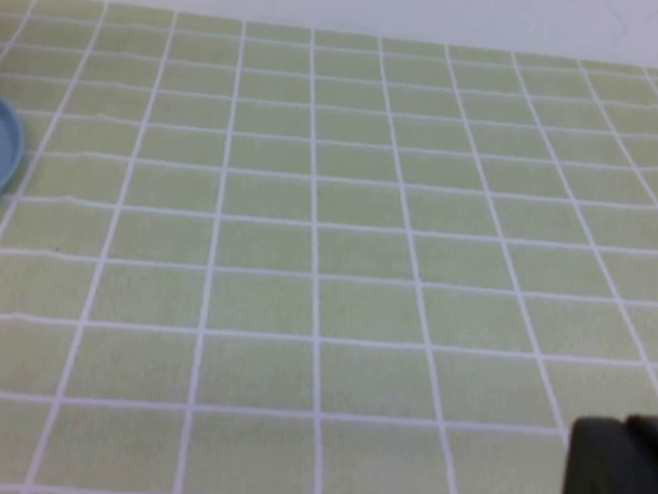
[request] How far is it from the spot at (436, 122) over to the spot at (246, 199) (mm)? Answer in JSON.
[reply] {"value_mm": 154}
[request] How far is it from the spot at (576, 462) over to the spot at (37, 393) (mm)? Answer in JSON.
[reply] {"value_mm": 235}
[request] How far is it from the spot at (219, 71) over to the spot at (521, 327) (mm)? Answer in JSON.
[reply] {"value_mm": 266}
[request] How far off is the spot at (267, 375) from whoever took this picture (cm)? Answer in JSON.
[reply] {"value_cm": 32}
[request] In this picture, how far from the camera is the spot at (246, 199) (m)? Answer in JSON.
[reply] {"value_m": 0.41}
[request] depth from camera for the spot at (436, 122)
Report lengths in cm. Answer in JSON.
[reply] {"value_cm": 50}
